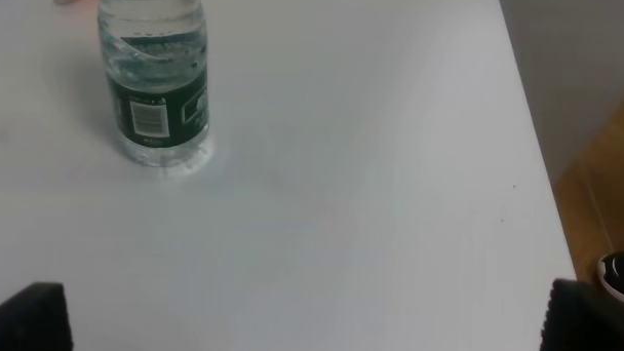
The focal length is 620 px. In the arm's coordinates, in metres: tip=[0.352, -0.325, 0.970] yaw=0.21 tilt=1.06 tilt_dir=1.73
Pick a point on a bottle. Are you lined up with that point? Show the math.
Bottle: at (156, 75)
Going straight down, the gripper lands: below the picture
Gap right in the picture ≈ -0.071 m
Gap up in the picture ≈ 0.207 m
Picture right, in the arm's axes = (cos(yaw), sin(yaw)) = (cos(0.21), sin(0.21)) = (0.978, 0.208)
Picture up, in the arm's axes = (-sin(yaw), cos(yaw)) = (-0.208, 0.978)
Move = gap right · picture right + gap up · picture up = -0.071 · (0.978, 0.208) + 0.207 · (-0.208, 0.978) = (-0.112, 0.188) m
Goal = tip + move = (0.352, -0.325) + (-0.112, 0.188) = (0.240, -0.137) m
Length of the move = √((-0.112)² + 0.188²) = 0.219 m
Lined up (within 0.02 m)? 0.219 ≥ 0.02, so no
